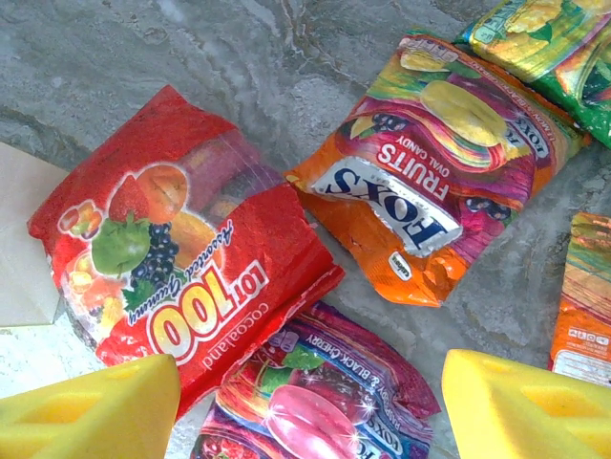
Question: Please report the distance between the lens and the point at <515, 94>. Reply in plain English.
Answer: 0.217 metres, roughly.

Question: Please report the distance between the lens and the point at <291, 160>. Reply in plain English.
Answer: 0.262 metres, roughly.

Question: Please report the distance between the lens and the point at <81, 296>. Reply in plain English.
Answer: 0.206 metres, roughly.

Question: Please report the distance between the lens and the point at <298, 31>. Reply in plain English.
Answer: 0.284 metres, roughly.

